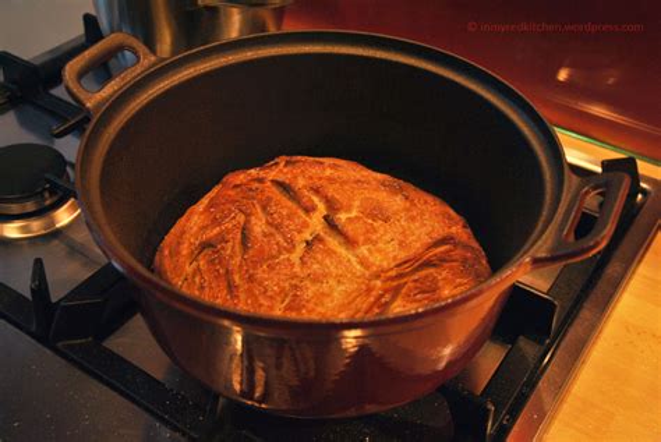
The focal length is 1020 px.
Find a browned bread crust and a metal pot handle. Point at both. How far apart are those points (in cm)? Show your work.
Browned bread crust: at (321, 243), depth ≈ 55.8 cm
Metal pot handle: at (98, 60), depth ≈ 57.6 cm
Offset in the image plane ≈ 16.3 cm
Depth offset = 57.6 − 55.8 = 1.8 cm
Distance = √(offset in the image plane² + depth offset²) = √(16.3² + 1.8²) = 16.4 cm
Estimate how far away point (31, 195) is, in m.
0.643
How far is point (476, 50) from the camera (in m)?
0.766
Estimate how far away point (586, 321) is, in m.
0.584
